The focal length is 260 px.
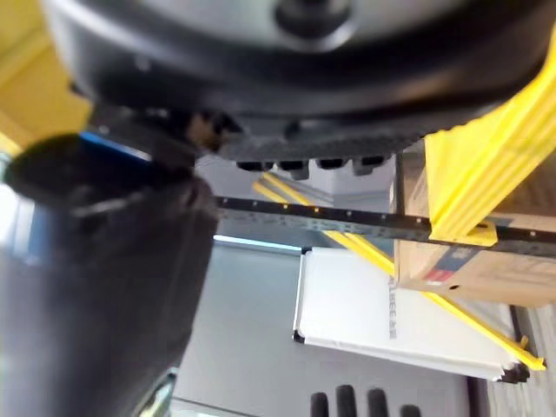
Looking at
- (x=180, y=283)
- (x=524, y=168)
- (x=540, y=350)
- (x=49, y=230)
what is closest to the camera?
(x=49, y=230)

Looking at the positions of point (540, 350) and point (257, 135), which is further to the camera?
point (540, 350)

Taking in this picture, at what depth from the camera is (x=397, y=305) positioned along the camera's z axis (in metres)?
1.32

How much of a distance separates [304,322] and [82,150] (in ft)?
4.74

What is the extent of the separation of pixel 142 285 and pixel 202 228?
0.061ft

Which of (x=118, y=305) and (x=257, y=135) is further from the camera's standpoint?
(x=257, y=135)

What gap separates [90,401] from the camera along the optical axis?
4.6 cm

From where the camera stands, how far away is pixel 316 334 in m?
1.33

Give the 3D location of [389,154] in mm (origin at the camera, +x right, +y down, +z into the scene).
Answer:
(32, -19, 81)

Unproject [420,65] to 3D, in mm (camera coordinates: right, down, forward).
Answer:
(23, -25, 44)

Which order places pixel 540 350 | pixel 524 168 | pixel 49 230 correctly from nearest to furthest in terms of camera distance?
pixel 49 230 → pixel 524 168 → pixel 540 350

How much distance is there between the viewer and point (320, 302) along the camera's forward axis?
4.563 feet

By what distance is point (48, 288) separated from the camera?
0.04 m

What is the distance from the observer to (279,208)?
457mm

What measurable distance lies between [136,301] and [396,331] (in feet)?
4.78

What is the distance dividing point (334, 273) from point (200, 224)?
144.5cm

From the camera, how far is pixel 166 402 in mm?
70

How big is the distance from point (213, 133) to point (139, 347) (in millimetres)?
49

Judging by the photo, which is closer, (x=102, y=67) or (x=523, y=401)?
(x=102, y=67)

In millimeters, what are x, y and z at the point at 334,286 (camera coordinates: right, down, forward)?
(267, 385, 1413)

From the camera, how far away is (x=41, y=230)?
1.50 inches

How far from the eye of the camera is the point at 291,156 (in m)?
0.08

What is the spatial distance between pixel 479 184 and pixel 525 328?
4.253 feet
